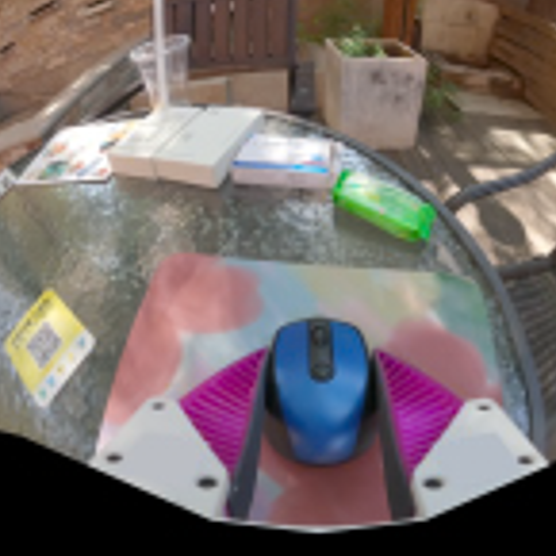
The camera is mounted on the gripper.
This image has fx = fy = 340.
Give me the range from the camera to the spot at pixel [285, 389].
[1] 0.147 m [2] 0.077 m [3] 0.530 m [4] 0.279 m
Answer: [1]
Give me the range from the camera to the spot at pixel [538, 358].
[1] 1.023 m [2] 0.721 m [3] 0.358 m [4] 0.508 m
Answer: [4]
Give me the range from the camera to the spot at pixel [350, 435].
[1] 0.139 m [2] 0.087 m [3] 0.054 m [4] 0.034 m
Answer: [1]
Give me the range from the camera to the spot at pixel [350, 139].
[1] 0.221 m [2] 0.344 m
Answer: [2]
Give me the range from the camera to the spot at pixel [174, 93].
[1] 0.401 m [2] 0.871 m [3] 1.895 m
Answer: [1]
Give me the range from the camera to the spot at pixel [59, 70].
[1] 1.673 m [2] 1.170 m [3] 3.419 m [4] 2.392 m
Answer: [4]
Compute the depth of the spot at pixel [485, 381] in camera coordinates.
[1] 0.187 m [2] 0.119 m
Answer: [1]
how far away is the spot at pixel [174, 93] from the spot at pixel [350, 435]
[1] 0.979 m [2] 0.452 m [3] 0.209 m
Answer: [2]
